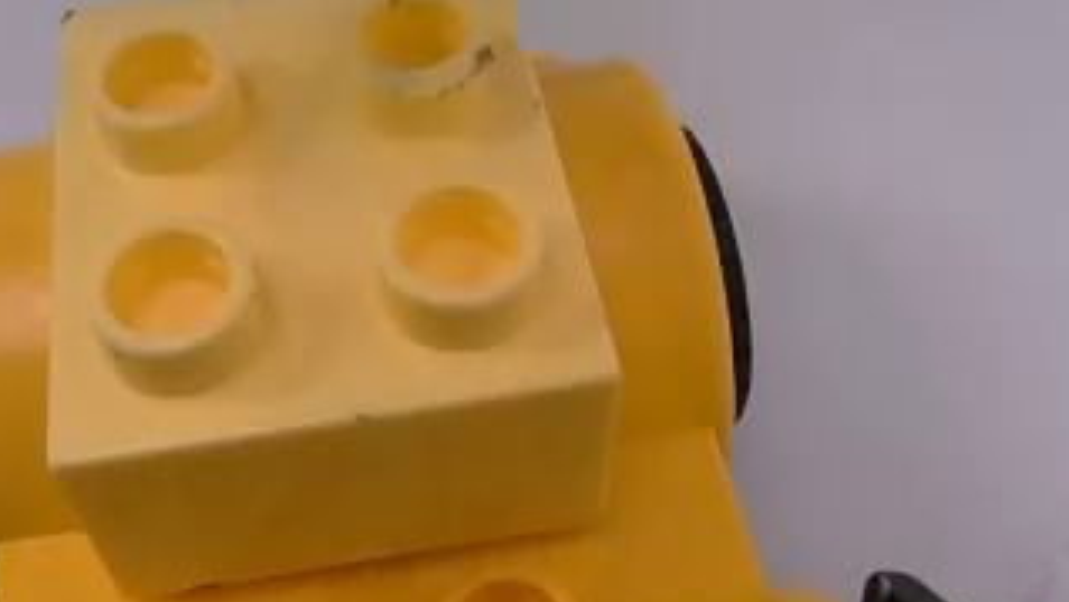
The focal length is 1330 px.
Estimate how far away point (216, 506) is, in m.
0.079
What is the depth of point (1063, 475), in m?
0.109
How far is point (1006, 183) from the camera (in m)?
0.129
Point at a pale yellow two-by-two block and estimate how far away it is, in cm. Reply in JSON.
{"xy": [327, 297], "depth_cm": 7.9}
